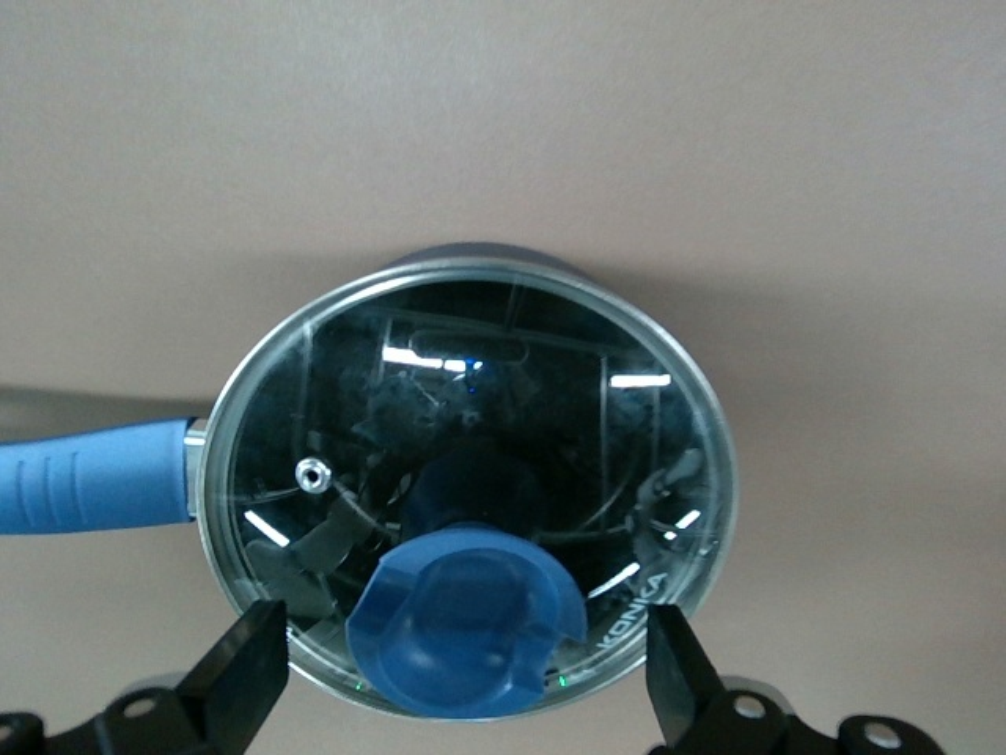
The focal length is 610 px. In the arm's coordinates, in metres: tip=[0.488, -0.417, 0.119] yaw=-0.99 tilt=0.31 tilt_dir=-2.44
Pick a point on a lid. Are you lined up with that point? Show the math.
Lid: at (472, 471)
Going straight down, the gripper lands at: (469, 614)
Offset right in the image ~ 0.001 m
Offset up in the image ~ 0.024 m
Image right, in the arm's axes = (cos(yaw), sin(yaw)) = (cos(-0.99), sin(-0.99)) = (0.549, -0.836)
Image up, in the arm's axes = (-sin(yaw), cos(yaw)) = (0.836, 0.549)
Move = offset right * image right + offset up * image up = 0.001 * (0.549, -0.836) + 0.024 * (0.836, 0.549) = (0.021, 0.012) m
Target = tip + move = (0.488, -0.417) + (0.021, 0.012) = (0.509, -0.405) m
Distance to move = sqrt(0.021**2 + 0.012**2) = 0.024 m
Lined up (within 0.02 m)? 0.024 >= 0.02, so no
